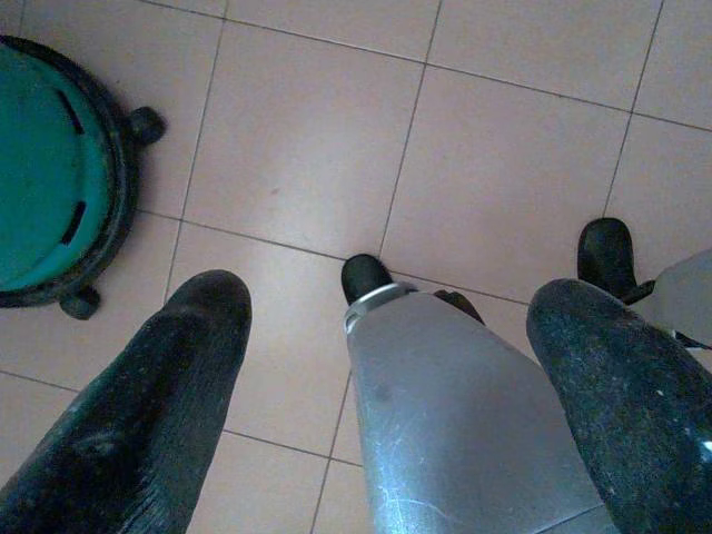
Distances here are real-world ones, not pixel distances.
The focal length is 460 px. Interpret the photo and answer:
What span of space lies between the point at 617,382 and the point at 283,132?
604 mm

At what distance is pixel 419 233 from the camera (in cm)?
63.2

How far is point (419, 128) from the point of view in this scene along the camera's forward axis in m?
0.612

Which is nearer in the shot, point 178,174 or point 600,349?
point 600,349

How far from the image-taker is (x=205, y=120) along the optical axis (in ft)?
2.041

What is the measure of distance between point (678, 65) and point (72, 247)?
2.651 feet

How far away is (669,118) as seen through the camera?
60.2 cm

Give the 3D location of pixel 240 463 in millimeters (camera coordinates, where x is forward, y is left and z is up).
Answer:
(670, 179, -299)

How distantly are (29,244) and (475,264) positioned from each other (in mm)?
538

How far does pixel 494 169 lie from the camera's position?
618mm

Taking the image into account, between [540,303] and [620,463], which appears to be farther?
[540,303]

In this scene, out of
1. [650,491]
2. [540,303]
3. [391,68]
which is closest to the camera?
[650,491]

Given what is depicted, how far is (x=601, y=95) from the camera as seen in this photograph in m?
0.600

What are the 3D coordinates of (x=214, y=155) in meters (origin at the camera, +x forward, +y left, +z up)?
(0.625, 0.204, 0.154)

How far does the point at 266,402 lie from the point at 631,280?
1.784 feet

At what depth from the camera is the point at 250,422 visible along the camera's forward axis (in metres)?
0.659

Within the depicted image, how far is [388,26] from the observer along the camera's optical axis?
601mm

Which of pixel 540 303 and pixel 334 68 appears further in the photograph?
pixel 334 68

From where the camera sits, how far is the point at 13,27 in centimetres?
61.6

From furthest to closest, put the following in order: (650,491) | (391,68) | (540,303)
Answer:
1. (391,68)
2. (540,303)
3. (650,491)

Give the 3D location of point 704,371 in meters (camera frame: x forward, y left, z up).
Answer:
(0.065, -0.051, -0.016)

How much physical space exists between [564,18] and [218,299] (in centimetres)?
67.9

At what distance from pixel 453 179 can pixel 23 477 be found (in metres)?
0.612
